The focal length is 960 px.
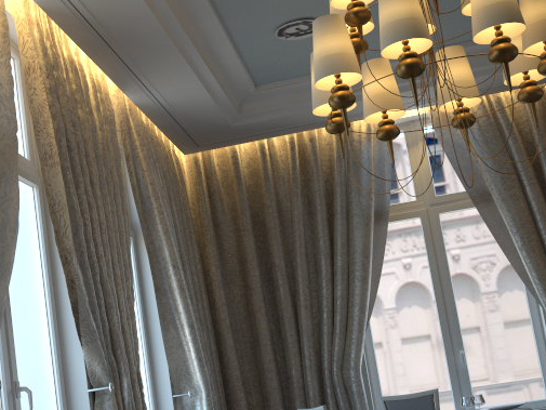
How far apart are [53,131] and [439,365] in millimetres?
11453

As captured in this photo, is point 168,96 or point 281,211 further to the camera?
point 281,211

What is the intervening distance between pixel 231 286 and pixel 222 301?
1.08 feet

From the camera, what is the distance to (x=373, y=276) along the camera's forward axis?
33.8 ft

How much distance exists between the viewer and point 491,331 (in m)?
16.6

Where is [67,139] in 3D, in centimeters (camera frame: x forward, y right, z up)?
(691, -149, 48)

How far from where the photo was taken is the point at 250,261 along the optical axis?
10.3 meters

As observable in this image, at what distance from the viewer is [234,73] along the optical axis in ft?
29.8

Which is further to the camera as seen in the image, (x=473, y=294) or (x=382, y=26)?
(x=473, y=294)

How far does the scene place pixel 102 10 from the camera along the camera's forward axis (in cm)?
683

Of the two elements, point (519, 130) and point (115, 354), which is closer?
point (115, 354)

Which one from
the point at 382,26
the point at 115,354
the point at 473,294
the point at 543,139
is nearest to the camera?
the point at 382,26

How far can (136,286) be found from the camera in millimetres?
9224

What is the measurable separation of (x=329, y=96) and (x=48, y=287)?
263 centimetres

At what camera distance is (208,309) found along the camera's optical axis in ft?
33.1

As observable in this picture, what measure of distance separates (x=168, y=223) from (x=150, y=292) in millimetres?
807

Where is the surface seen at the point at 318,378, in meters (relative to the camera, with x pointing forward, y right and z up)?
(10.10, 0.48, -1.83)

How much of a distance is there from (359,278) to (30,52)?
4.68 m

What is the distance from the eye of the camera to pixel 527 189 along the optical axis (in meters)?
10.1

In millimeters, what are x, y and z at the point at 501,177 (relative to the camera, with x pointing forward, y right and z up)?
(10095, 2344, 272)

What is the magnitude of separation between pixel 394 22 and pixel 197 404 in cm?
531

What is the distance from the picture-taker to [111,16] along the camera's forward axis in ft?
22.8

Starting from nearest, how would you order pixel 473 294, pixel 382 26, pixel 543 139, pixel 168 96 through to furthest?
pixel 382 26, pixel 168 96, pixel 543 139, pixel 473 294
